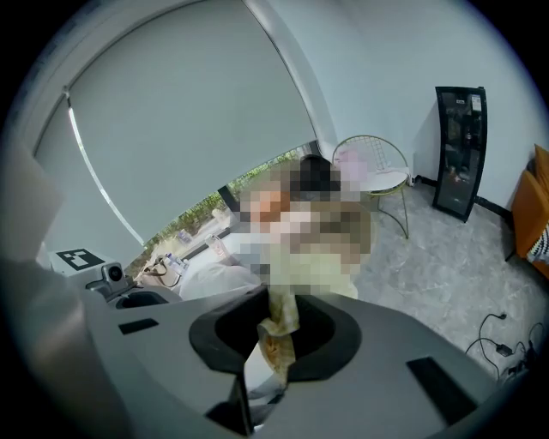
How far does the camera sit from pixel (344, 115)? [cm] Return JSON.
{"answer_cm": 77.8}
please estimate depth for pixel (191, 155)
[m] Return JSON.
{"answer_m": 0.740}
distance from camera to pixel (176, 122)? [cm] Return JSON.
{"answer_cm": 60.7}
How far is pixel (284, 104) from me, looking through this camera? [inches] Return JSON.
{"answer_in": 31.5}
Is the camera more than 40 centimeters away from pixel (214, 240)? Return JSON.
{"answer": true}
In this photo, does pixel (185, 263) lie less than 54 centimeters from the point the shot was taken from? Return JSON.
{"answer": false}
